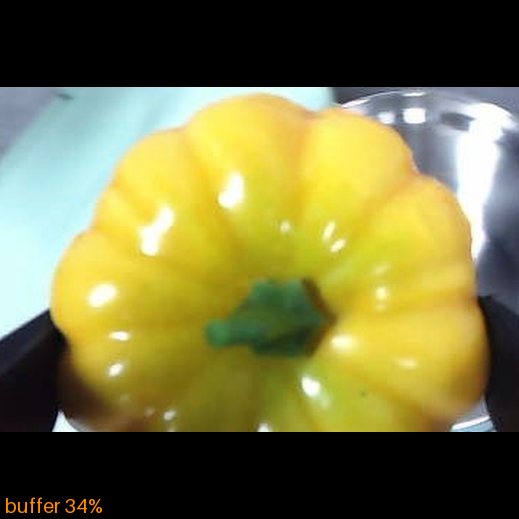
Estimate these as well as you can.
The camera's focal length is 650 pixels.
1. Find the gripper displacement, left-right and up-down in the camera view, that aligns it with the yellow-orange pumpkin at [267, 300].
left 0.1 in; up 0.7 in
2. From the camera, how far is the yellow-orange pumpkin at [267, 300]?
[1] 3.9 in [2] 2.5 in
[1] 3.9 in
